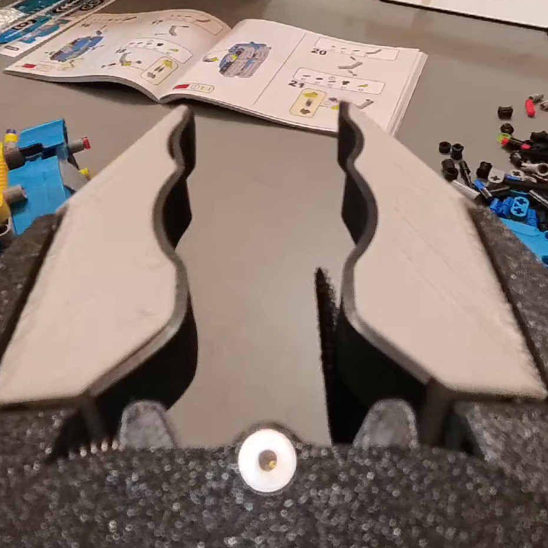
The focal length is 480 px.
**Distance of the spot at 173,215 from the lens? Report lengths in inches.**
3.9 in

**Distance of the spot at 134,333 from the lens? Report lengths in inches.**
2.9 in

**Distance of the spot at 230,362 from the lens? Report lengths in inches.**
9.0 in

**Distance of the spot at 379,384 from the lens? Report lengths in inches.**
3.0 in

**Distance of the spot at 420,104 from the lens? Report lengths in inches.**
12.8 in

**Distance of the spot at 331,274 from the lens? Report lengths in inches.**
9.8 in

